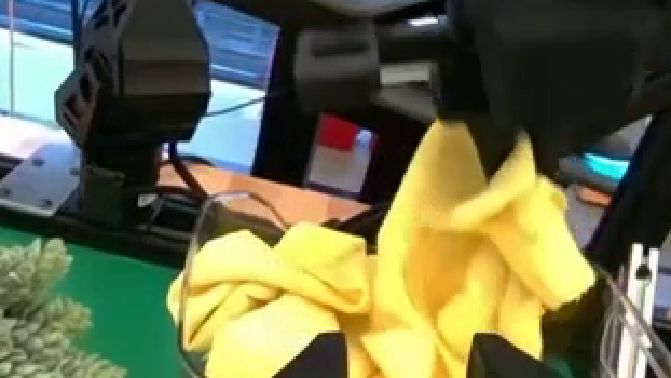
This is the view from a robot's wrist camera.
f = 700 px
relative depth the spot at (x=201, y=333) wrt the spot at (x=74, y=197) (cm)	-19.8
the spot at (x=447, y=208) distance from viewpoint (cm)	30.3
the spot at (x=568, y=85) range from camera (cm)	23.2
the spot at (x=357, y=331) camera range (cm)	32.4
